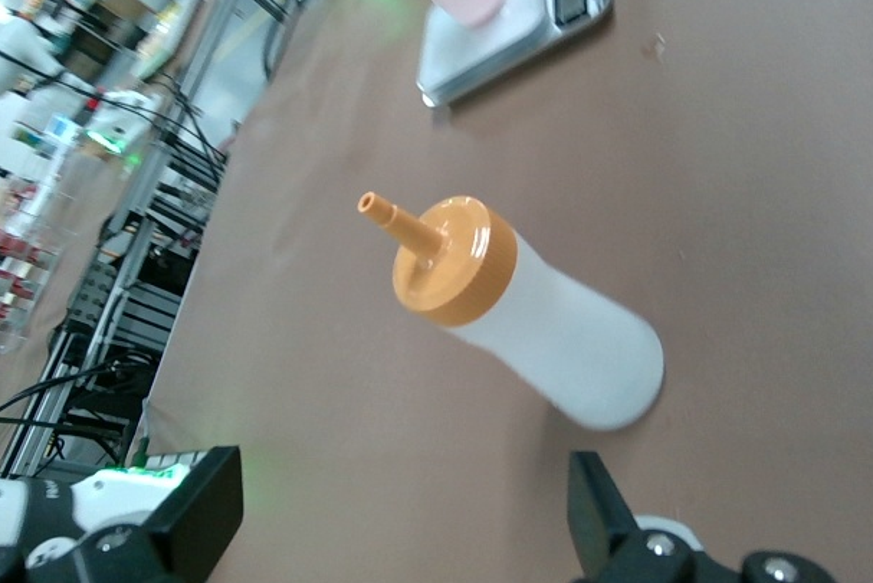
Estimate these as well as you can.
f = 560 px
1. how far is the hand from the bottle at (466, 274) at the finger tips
about 0.072 m
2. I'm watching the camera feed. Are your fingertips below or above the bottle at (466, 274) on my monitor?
below
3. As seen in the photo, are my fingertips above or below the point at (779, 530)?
above
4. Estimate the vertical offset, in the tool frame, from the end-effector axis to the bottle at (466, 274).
0.048 m up
